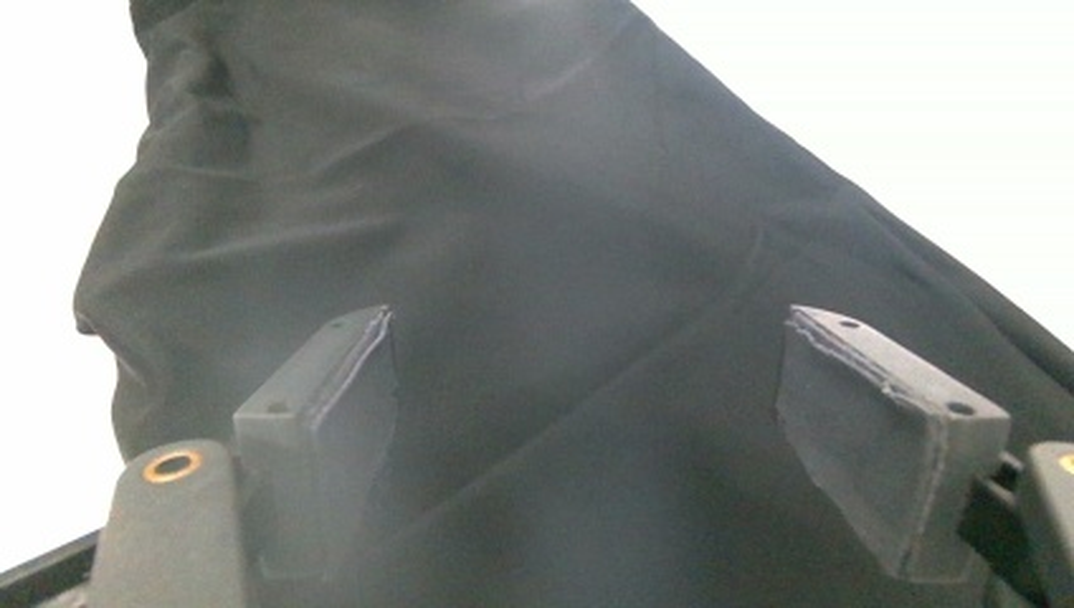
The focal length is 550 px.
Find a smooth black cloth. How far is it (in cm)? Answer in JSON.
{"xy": [507, 191], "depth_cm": 17.7}
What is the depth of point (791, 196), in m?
0.17
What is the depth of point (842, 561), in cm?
11.1
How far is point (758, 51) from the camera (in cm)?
20.5
